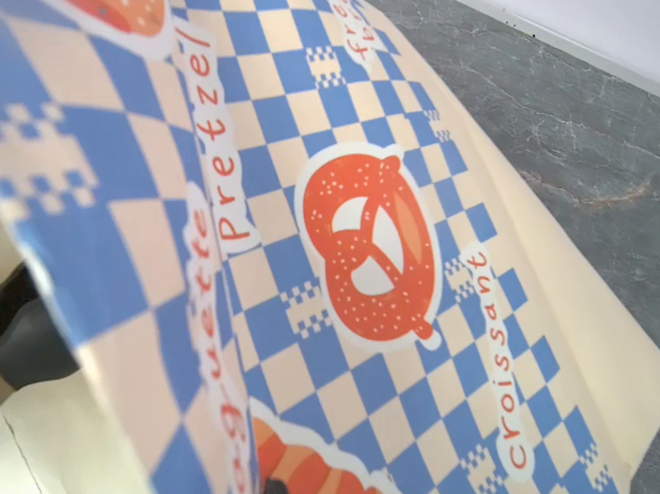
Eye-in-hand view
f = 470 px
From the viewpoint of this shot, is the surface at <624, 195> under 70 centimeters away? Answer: yep
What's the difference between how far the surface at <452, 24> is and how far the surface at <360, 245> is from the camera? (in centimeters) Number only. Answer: 32.3
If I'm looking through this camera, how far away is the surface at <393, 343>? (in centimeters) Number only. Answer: 16.1
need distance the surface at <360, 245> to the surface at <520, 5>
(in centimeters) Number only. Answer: 46.4
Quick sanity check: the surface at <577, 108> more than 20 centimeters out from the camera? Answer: yep
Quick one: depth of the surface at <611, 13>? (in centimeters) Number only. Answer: 50.5
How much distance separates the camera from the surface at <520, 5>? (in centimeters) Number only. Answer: 52.3
